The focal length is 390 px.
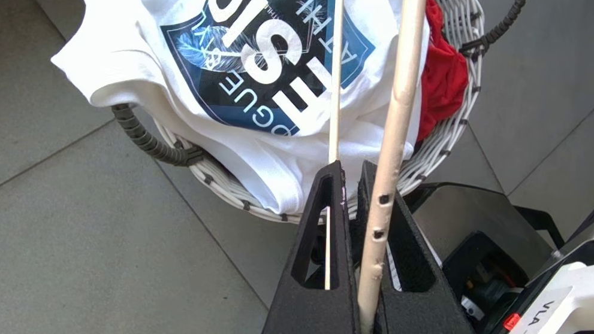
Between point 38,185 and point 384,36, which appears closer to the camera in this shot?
point 384,36

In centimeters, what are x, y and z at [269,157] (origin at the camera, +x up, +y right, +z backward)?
(0.8, -2.4, -34.4)

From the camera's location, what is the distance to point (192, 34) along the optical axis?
327mm

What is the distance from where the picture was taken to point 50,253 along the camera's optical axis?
0.58 metres

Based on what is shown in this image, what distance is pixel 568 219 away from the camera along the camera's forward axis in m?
1.02

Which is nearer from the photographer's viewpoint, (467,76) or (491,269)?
(467,76)

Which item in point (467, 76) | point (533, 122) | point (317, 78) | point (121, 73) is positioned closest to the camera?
point (121, 73)

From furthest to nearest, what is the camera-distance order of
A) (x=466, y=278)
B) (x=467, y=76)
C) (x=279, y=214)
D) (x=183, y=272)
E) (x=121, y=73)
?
(x=183, y=272)
(x=466, y=278)
(x=467, y=76)
(x=279, y=214)
(x=121, y=73)

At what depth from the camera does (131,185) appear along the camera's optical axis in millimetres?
626

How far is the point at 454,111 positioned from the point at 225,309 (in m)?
0.49

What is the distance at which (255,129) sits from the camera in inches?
12.43

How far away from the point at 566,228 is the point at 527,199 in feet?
0.62

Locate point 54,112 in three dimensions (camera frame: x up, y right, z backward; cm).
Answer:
(7.9, -35.3, -59.1)

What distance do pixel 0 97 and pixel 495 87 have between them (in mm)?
947

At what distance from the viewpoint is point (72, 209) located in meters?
0.60

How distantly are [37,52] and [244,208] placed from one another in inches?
17.44

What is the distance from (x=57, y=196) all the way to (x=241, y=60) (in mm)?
444

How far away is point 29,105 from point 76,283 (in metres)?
0.27

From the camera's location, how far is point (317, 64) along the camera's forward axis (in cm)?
29.7

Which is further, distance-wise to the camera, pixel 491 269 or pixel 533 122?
pixel 533 122

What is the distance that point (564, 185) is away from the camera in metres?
1.01

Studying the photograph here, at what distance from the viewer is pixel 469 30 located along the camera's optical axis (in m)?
0.45

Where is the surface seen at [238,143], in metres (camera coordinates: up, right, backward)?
(0.020, -0.050, -0.342)
